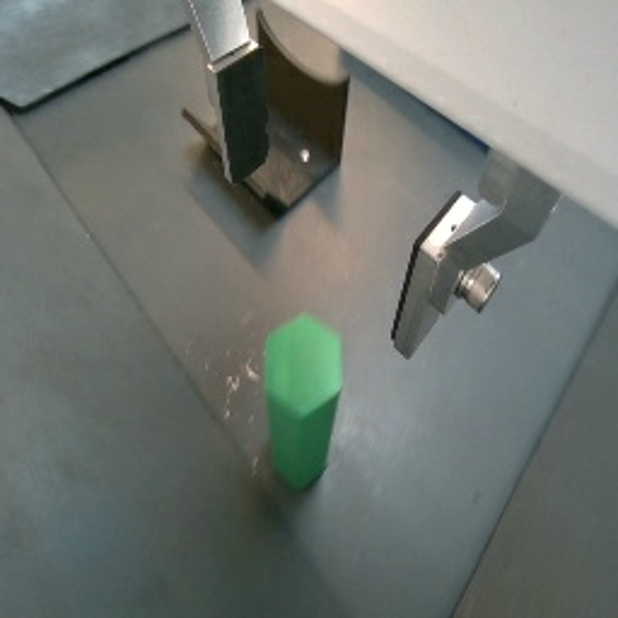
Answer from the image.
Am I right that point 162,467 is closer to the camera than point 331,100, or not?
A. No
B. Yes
B
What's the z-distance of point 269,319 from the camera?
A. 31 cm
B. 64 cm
A
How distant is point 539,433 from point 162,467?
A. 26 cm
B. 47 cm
A
